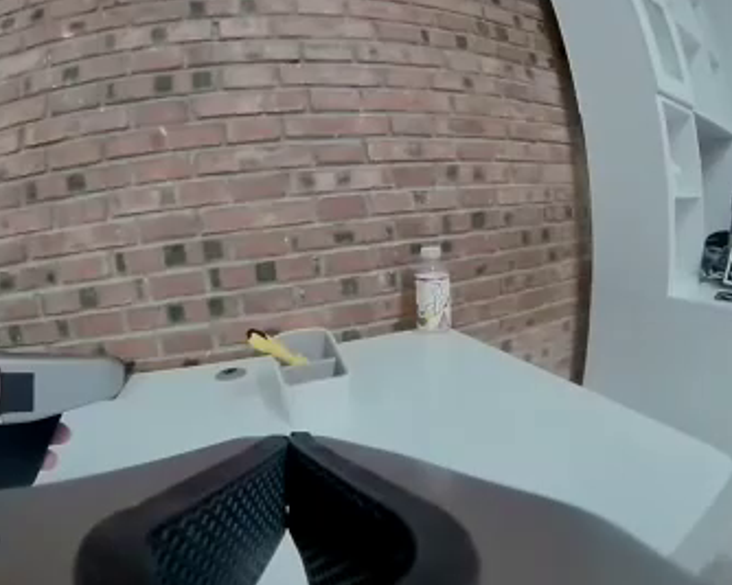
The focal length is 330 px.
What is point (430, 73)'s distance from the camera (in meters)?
0.71

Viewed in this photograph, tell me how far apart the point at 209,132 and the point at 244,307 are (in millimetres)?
360

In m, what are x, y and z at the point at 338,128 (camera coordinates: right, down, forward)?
(-0.048, -0.344, 0.648)

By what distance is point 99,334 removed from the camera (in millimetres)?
525

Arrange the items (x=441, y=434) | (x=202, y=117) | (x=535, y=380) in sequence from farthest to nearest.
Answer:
(x=202, y=117), (x=535, y=380), (x=441, y=434)

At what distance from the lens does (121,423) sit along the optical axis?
0.39 metres

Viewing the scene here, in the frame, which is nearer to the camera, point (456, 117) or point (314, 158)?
point (314, 158)

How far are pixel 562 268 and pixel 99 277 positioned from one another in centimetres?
119.9

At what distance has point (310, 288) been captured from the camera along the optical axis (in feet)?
2.23

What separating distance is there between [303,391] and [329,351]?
0.10 meters

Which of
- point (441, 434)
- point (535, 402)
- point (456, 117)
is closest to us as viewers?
point (441, 434)

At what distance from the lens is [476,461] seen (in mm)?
334

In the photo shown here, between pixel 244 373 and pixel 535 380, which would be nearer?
pixel 535 380

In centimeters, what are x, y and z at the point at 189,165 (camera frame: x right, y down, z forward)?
(-33.1, -24.6, 54.5)

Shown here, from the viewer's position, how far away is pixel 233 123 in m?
0.56

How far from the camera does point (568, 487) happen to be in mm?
280

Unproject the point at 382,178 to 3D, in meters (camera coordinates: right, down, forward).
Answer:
(0.041, -0.246, 0.703)

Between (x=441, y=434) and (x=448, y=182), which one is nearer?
(x=441, y=434)

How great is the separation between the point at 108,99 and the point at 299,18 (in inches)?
17.26

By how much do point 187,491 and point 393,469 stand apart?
0.05 m

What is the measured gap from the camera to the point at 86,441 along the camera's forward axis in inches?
13.12

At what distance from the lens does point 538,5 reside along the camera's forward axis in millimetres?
823

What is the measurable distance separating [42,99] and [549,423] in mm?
1001
